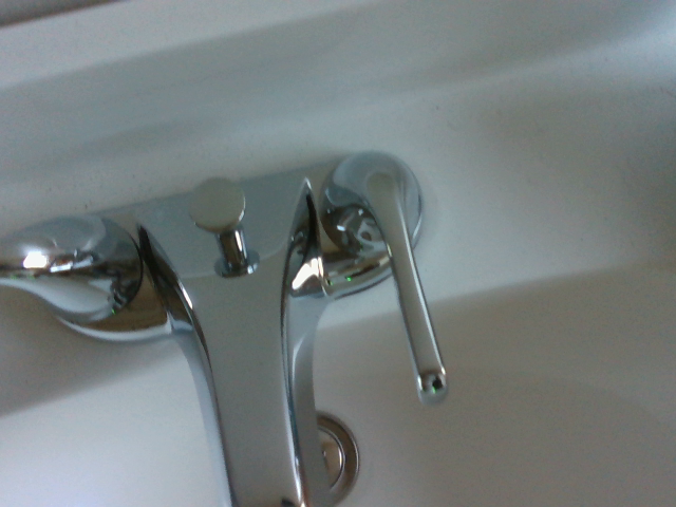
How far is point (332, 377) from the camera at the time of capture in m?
0.257

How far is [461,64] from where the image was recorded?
0.280m

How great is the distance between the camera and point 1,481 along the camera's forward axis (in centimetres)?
24.9

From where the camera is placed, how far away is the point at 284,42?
278 mm

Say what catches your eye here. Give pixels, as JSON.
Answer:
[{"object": "spout", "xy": [248, 359]}]
